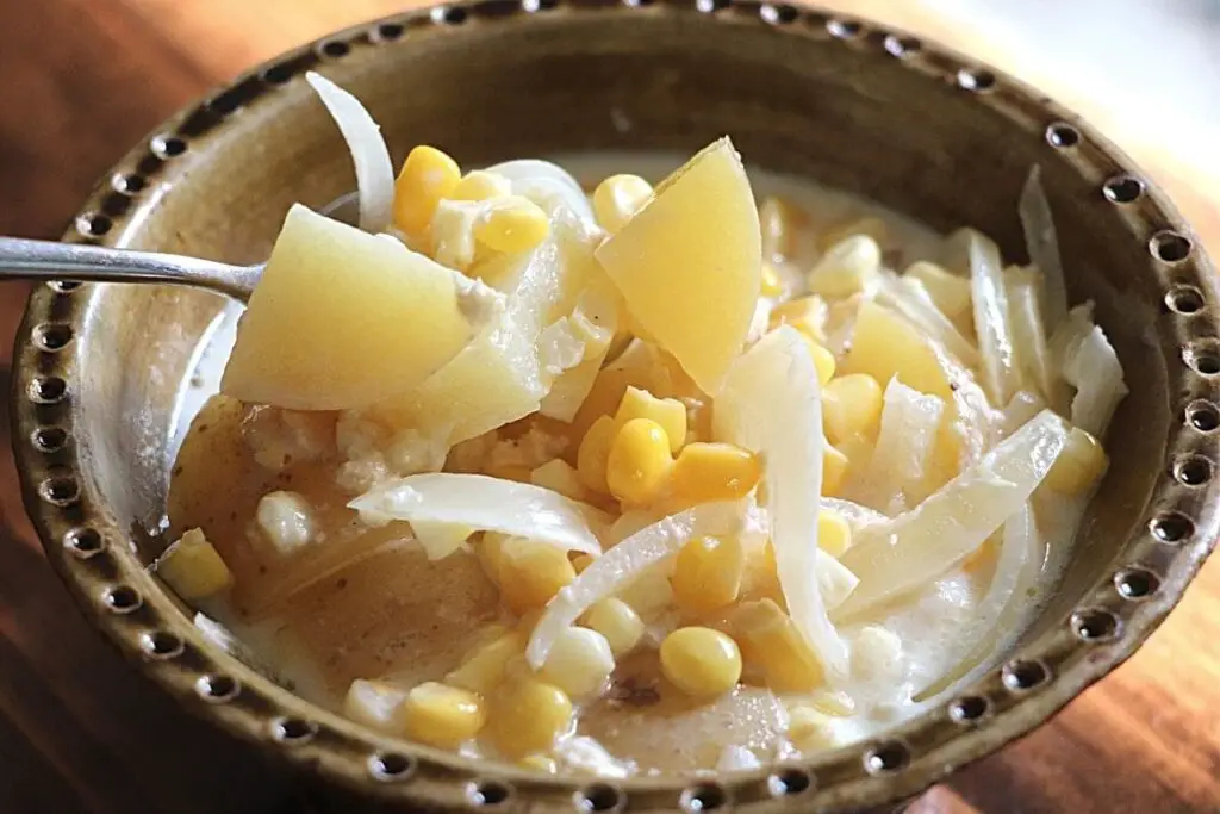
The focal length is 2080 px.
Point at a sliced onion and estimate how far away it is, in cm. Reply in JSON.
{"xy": [791, 470], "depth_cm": 23.3}
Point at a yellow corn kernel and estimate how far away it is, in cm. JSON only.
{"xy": [776, 647], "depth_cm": 23.2}
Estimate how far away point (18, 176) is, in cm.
31.4
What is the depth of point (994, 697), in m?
0.211
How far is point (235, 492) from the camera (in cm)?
24.9
